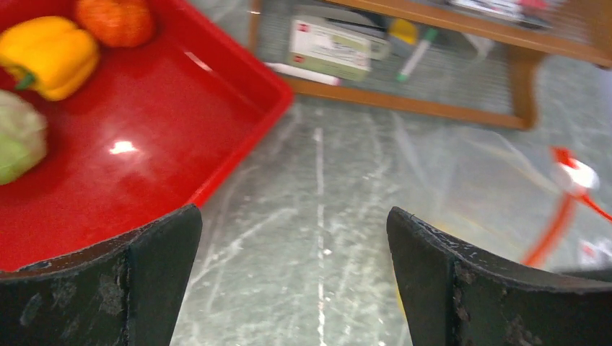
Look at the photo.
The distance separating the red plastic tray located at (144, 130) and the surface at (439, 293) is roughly 16 in.
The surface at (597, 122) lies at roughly 24 in from the camera.
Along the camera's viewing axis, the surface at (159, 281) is 4 in out.
